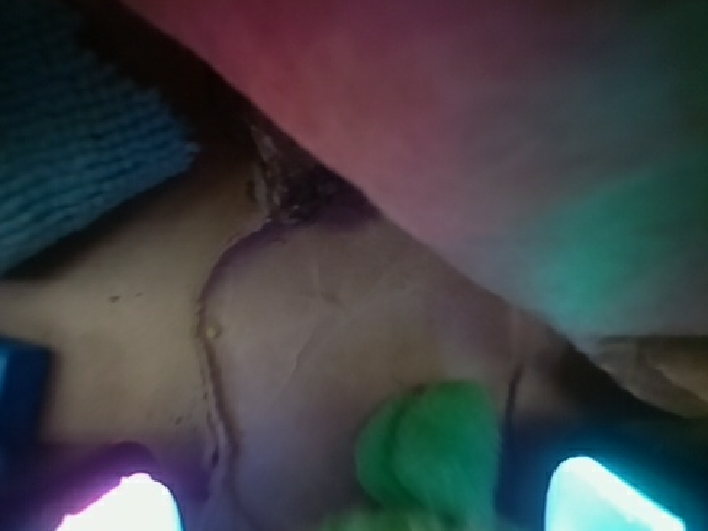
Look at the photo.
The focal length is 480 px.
Give me the range from the camera to the spot at pixel 64,431. In inches, please.
Looking through the camera, the spot at pixel 64,431 is about 3.0 inches away.
Depth estimate for the spot at pixel 45,422, please. In inches, please.
The spot at pixel 45,422 has a depth from the camera of 2.9 inches.
How far does the camera sit from the spot at pixel 367,241, in inches?
The spot at pixel 367,241 appears at a camera distance of 3.5 inches.
How much distance separates the camera from the spot at pixel 38,324, in inches?
From where the picture was taken, the spot at pixel 38,324 is about 3.0 inches away.
Tell me the distance between the camera and the spot at pixel 290,401. In inches, please.
The distance between the lens and the spot at pixel 290,401 is 3.4 inches.
Give me the depth of the spot at pixel 211,402. In inches, please.
The range from the camera to the spot at pixel 211,402 is 3.2 inches.
